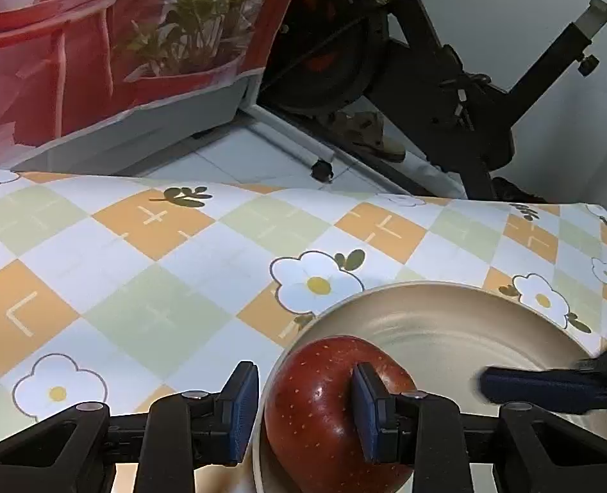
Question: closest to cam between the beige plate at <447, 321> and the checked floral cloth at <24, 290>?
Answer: The checked floral cloth.

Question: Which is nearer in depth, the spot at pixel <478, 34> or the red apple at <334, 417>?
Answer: The red apple at <334, 417>.

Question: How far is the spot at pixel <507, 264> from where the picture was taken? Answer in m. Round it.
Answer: 0.35 m.

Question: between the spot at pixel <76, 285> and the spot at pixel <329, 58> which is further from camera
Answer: The spot at pixel <329, 58>.

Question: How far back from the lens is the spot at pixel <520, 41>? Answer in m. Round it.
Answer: 1.14 m.

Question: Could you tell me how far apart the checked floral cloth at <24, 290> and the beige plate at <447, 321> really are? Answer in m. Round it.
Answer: 0.23 m.

